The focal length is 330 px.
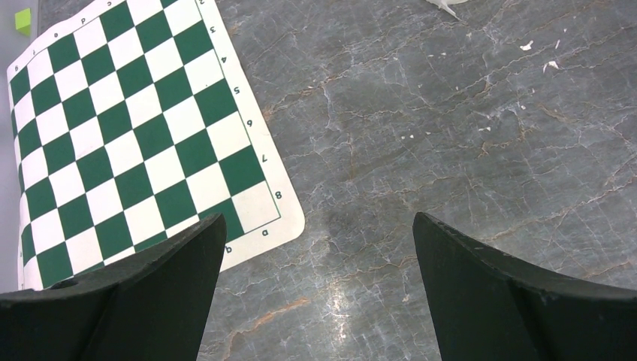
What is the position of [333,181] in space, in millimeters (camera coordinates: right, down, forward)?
(8, 0, 283)

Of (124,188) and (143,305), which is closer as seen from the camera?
(143,305)

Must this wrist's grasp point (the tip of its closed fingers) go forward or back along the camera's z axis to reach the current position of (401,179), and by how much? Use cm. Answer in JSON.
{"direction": "forward", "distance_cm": 12.2}

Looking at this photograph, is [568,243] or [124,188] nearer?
[568,243]

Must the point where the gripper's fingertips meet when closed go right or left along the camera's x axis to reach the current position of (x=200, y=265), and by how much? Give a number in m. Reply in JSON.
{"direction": "left", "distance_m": 0.043}

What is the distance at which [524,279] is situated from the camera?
7.6 centimetres

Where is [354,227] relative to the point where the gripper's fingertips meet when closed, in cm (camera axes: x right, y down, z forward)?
(2.8, 2.0, 12.5)

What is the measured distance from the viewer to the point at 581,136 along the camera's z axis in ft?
0.81

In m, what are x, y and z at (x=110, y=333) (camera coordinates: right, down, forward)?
(-0.045, 0.032, 0.068)

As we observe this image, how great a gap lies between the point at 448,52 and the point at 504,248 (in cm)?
16.8

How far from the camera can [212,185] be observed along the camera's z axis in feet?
1.00

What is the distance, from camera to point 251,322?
28.1 centimetres

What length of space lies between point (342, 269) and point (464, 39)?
0.22 m

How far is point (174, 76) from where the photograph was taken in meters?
0.33

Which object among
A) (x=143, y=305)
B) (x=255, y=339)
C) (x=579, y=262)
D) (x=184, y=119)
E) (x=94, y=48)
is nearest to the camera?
(x=143, y=305)

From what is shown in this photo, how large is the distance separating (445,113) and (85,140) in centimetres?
36.3

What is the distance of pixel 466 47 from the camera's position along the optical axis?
0.905 ft

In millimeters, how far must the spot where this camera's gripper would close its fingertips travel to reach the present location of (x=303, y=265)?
140

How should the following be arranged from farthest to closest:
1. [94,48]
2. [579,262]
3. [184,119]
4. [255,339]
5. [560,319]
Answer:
1. [94,48]
2. [184,119]
3. [255,339]
4. [579,262]
5. [560,319]

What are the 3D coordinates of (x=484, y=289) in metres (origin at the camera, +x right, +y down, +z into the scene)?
(0.043, 0.029, 0.086)

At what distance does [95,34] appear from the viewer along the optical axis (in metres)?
0.36

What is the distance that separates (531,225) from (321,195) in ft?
0.55

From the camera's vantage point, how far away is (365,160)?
280mm

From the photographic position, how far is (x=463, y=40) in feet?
0.91

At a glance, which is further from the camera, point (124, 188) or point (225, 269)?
point (124, 188)

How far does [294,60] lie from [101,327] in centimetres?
28.2

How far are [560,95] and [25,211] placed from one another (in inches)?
20.70
